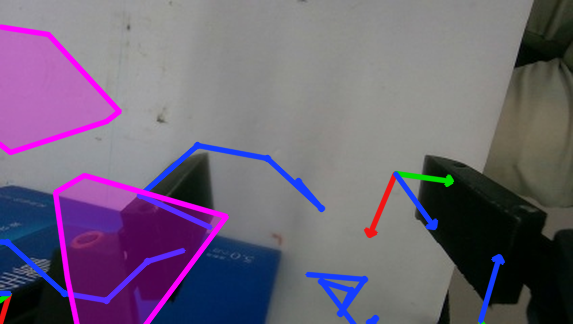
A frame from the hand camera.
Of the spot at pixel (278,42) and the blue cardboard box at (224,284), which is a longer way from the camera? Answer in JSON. {"answer": "spot at pixel (278,42)"}
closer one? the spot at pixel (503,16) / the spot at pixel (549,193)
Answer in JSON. {"answer": "spot at pixel (503,16)"}
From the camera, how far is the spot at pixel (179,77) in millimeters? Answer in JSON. {"answer_mm": 230}
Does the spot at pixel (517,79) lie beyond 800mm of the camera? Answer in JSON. {"answer": false}
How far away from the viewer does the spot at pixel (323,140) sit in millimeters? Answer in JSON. {"answer_mm": 227}
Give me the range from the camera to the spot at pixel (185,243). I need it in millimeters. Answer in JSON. {"answer_mm": 85}
